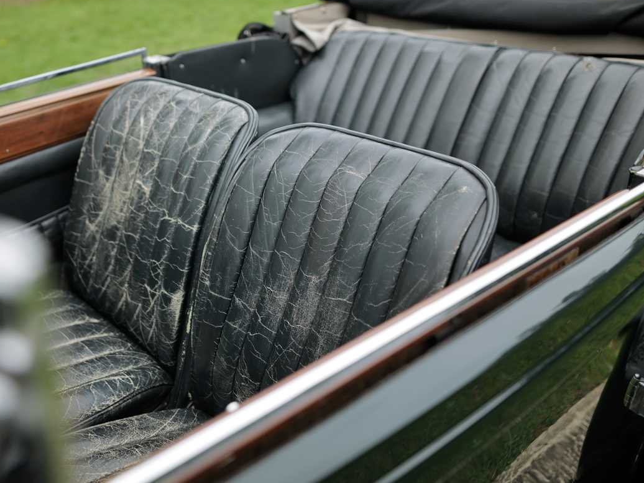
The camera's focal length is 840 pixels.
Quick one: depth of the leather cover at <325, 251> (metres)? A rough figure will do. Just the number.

1.3

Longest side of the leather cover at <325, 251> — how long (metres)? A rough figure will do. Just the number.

0.6

